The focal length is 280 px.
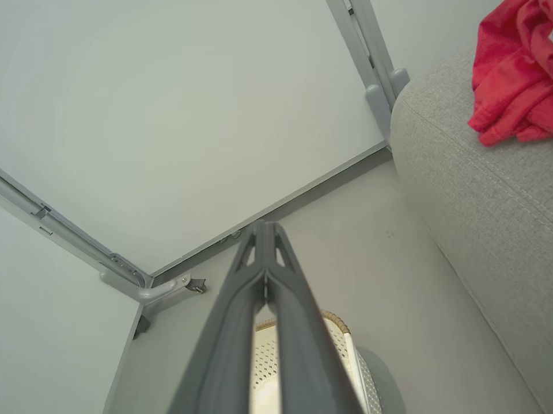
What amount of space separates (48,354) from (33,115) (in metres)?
0.59

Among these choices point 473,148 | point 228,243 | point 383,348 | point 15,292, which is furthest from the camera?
point 228,243

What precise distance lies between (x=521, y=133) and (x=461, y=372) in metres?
0.37

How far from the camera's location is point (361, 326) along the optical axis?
556 millimetres

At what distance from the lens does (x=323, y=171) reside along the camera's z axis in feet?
2.72

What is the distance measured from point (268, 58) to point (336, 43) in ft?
0.52

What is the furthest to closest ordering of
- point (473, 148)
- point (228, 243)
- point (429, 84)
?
point (228, 243) > point (429, 84) > point (473, 148)

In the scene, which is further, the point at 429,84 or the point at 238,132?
the point at 238,132

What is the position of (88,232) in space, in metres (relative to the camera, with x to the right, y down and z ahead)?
(-0.617, 0.083, 0.880)

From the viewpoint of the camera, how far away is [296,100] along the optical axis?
0.71 metres

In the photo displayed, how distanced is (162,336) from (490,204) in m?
0.92

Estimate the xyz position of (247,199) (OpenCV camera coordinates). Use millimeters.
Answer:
(-88, -23, 863)

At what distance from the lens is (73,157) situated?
733 mm

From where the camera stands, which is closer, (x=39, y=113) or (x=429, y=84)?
(x=429, y=84)

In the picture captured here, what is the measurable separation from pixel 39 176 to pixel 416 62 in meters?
1.05

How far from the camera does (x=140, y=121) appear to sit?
0.70 meters

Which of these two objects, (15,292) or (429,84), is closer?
(429,84)

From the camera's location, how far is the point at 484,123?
0.827ft

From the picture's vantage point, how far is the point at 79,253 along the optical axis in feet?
2.60

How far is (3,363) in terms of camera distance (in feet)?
1.72

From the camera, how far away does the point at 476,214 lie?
26.7 centimetres

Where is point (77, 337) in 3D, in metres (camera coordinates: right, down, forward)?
(-0.514, 0.340, 0.682)

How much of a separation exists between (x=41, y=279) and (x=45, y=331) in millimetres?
130
